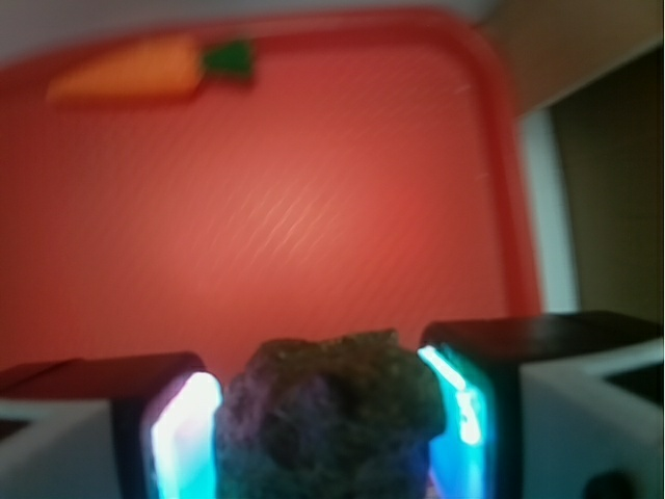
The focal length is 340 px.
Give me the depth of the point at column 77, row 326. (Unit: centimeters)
about 19.4 centimetres
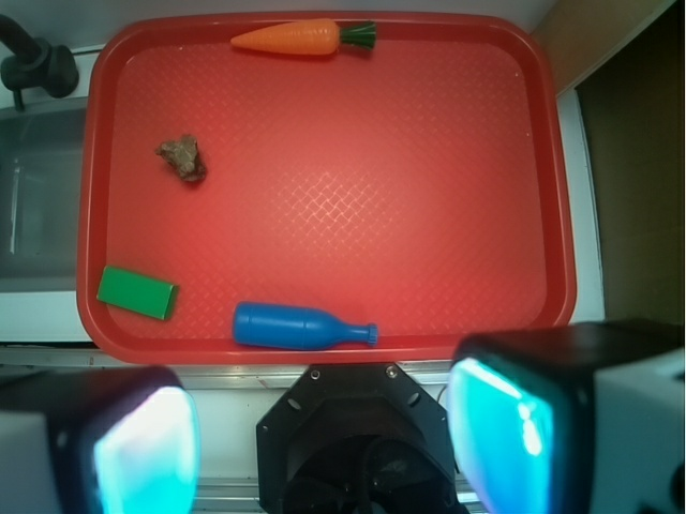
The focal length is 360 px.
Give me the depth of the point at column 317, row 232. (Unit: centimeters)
about 29.2 centimetres
